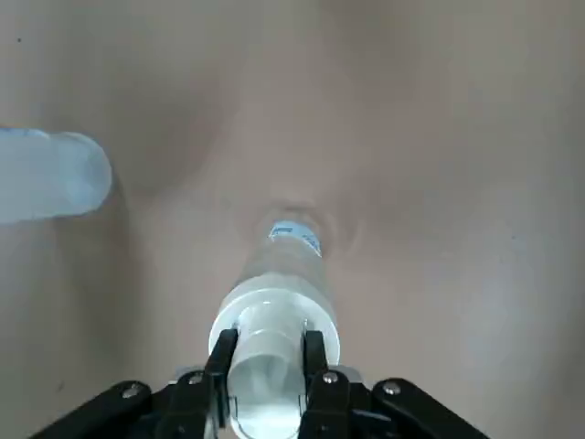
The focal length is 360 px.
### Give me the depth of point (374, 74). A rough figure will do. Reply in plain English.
The scene depth at point (374, 74) is 360 mm.

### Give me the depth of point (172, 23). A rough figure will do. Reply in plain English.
The scene depth at point (172, 23) is 363 mm.

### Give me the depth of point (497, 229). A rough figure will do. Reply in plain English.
The scene depth at point (497, 229) is 373 mm.

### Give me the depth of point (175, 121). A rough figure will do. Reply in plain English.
The scene depth at point (175, 121) is 376 mm.

